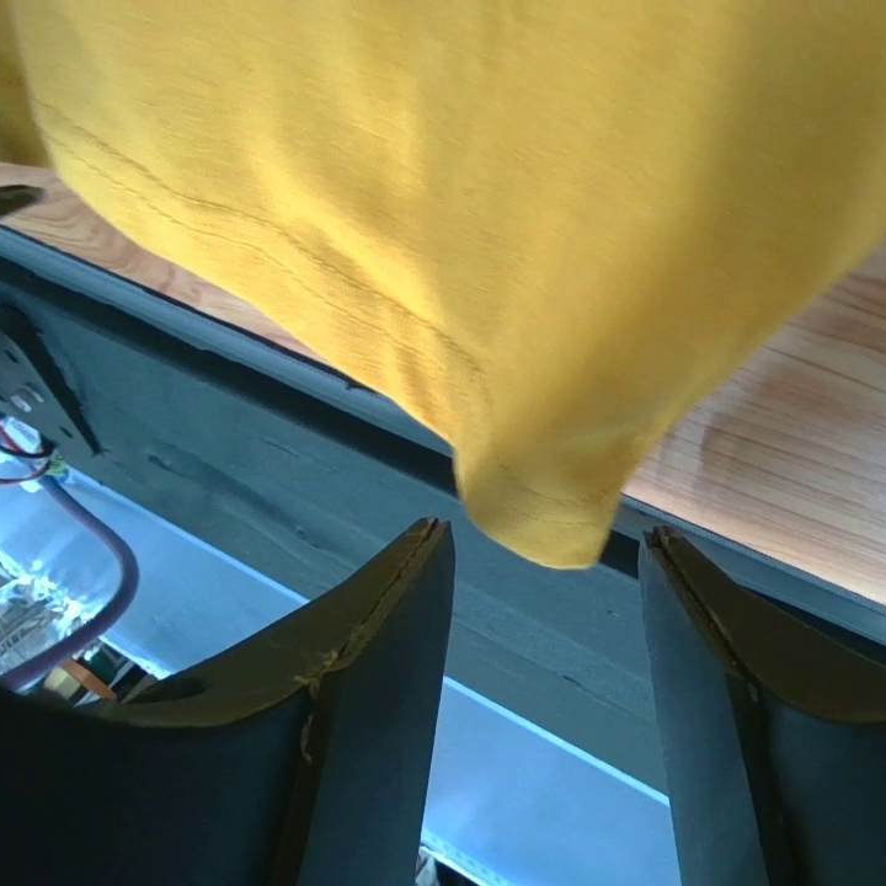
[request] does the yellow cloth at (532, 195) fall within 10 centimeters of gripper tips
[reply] Yes.
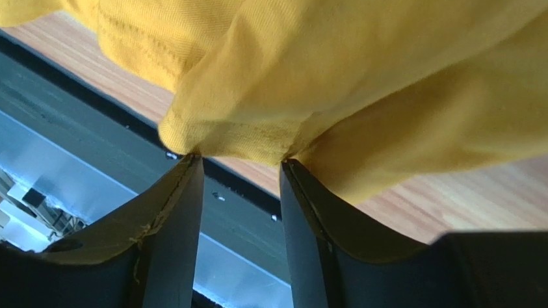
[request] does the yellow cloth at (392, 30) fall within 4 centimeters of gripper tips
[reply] No.
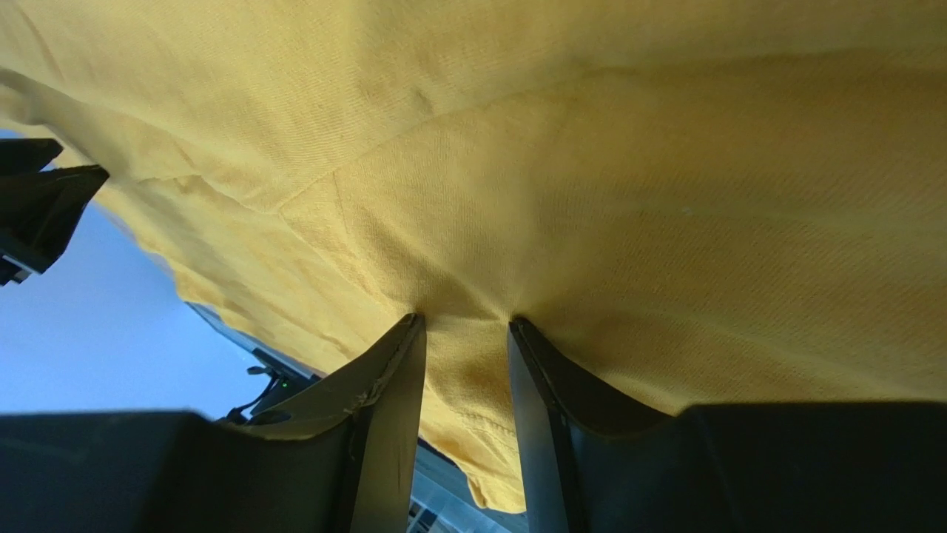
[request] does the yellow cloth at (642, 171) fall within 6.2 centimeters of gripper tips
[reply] No.
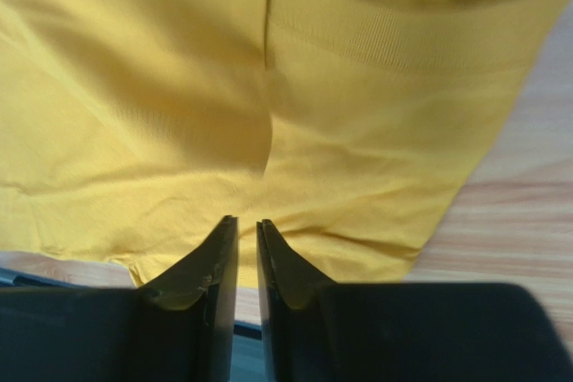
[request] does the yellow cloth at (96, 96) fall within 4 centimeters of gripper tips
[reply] No.
